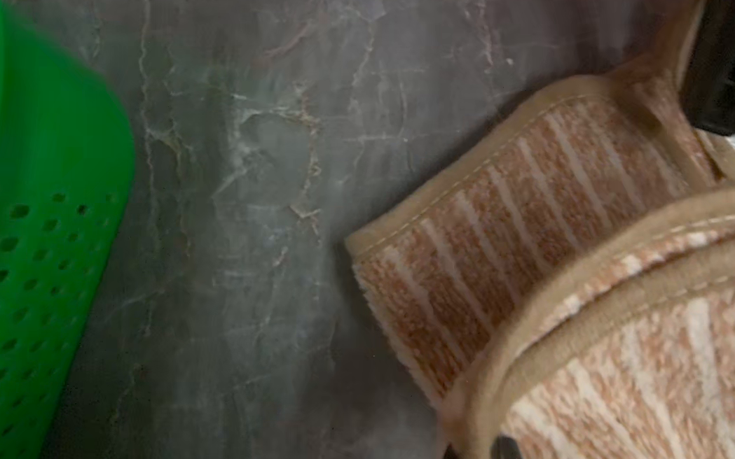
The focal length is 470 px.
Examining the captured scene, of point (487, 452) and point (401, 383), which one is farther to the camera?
point (401, 383)

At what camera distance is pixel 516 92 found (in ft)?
0.510

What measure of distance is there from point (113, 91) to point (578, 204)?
0.167 m

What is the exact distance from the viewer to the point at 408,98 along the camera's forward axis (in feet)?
0.541

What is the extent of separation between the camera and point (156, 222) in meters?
0.186

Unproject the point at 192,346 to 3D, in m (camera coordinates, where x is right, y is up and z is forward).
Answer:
(-0.056, -0.036, 0.183)

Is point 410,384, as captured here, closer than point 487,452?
No

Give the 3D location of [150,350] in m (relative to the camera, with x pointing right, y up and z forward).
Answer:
(-0.069, -0.037, 0.186)

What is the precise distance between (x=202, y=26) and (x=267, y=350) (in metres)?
0.110

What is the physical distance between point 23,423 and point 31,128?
0.285 feet

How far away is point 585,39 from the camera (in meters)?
0.150

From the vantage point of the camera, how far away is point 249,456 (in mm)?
178

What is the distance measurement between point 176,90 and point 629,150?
0.521 ft

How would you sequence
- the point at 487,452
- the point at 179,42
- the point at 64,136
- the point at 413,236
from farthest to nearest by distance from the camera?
the point at 179,42
the point at 413,236
the point at 64,136
the point at 487,452

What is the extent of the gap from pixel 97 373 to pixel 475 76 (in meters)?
0.160

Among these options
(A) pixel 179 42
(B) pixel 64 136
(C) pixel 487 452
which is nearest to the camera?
(C) pixel 487 452

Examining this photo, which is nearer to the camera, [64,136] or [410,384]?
[64,136]

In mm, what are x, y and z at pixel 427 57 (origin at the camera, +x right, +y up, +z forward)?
(22, 57, 163)

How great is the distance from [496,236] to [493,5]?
0.078 m

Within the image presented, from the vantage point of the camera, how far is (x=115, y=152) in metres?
0.167

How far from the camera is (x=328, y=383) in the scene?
0.171 metres

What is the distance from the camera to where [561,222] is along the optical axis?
14.5 centimetres

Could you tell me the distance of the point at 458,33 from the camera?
161 millimetres
